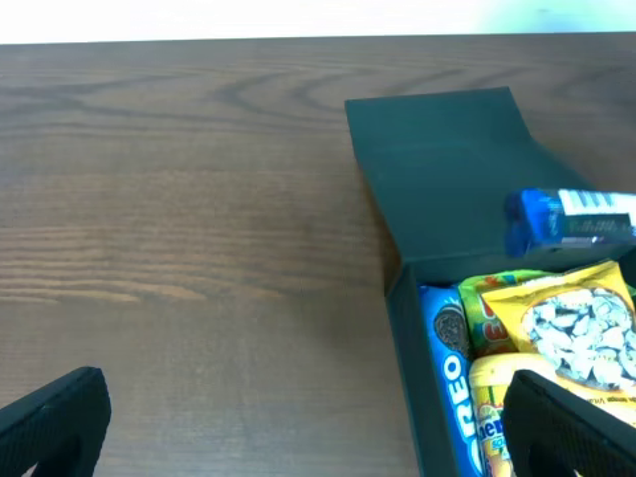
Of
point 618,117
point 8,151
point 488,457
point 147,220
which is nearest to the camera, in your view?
point 488,457

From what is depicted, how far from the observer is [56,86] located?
50.1 centimetres

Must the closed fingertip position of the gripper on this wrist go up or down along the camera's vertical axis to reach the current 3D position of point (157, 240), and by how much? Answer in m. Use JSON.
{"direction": "up", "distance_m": 0.032}

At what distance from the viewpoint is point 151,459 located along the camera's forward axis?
13.04 inches

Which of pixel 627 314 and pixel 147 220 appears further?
pixel 147 220

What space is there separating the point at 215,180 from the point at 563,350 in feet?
1.140

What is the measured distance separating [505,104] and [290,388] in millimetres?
402

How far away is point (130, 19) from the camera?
20.67 inches

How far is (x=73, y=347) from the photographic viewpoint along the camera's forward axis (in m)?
0.366

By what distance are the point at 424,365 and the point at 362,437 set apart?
8.4 cm

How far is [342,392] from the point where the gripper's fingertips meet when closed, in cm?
28.2

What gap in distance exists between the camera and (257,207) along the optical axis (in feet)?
1.431

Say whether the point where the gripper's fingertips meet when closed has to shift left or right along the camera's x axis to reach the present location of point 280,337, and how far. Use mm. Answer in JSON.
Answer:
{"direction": "left", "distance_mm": 29}

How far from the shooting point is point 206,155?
1.519 ft

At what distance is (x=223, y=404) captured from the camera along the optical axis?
0.351 m

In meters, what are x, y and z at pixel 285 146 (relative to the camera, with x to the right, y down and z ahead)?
(-0.036, -0.101, 0.472)

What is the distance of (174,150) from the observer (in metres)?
0.464

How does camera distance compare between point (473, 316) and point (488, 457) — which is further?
point (473, 316)

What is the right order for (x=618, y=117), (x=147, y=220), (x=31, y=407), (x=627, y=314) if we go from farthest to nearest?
(x=618, y=117) > (x=147, y=220) > (x=627, y=314) > (x=31, y=407)

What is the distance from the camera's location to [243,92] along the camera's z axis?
50.6 centimetres

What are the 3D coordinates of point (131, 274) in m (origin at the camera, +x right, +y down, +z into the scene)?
(-0.176, 0.034, 0.398)

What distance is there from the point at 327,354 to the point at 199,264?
0.147 m

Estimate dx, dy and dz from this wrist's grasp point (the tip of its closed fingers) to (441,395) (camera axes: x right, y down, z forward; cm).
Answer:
(8.8, 7.2, 19.8)

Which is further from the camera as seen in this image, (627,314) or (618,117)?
(618,117)

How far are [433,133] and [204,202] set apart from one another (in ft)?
0.863

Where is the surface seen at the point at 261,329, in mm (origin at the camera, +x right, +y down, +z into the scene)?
(-50, 81, 381)

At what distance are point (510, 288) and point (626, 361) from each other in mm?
91
